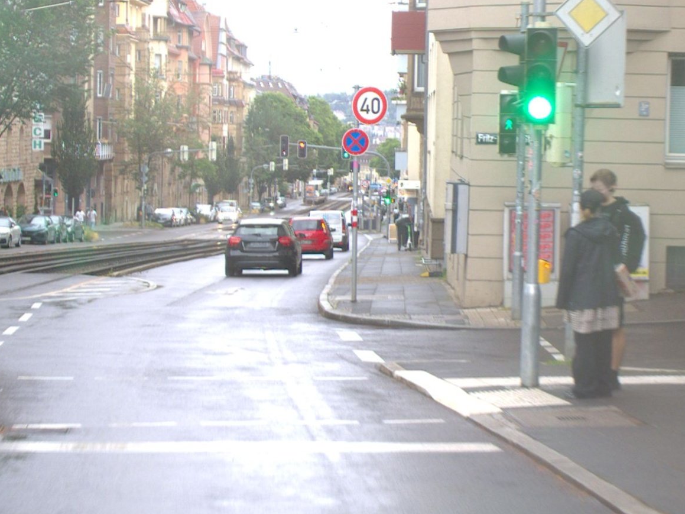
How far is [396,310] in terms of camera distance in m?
28.1

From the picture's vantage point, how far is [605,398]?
52.2 feet

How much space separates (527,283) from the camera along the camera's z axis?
28.9 metres

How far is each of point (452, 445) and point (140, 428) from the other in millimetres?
2304

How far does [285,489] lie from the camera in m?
11.4

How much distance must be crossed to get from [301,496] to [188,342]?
40.0 feet

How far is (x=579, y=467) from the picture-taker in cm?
1224

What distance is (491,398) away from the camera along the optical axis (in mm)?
16590

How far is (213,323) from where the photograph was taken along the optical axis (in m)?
26.5

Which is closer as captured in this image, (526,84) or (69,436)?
(69,436)

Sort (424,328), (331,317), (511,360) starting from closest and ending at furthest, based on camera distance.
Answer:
(511,360) → (424,328) → (331,317)

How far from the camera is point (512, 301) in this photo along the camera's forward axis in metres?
29.2

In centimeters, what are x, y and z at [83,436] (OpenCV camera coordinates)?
(-177, 121, 1381)

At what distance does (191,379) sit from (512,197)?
11822 millimetres

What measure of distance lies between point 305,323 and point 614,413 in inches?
469

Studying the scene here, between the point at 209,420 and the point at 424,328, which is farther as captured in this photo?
the point at 424,328

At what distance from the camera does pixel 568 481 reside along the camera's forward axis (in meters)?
11.8

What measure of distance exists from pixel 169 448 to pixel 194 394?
12.8 feet

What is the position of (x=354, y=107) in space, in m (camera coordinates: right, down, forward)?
(0.19, -2.27, 30.89)

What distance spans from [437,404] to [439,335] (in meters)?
8.37

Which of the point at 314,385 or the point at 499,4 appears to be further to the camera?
the point at 499,4

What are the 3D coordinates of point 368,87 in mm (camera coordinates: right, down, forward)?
(391, -2547, 30705)

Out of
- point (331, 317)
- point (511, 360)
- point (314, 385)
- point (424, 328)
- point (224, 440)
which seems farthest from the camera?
point (331, 317)
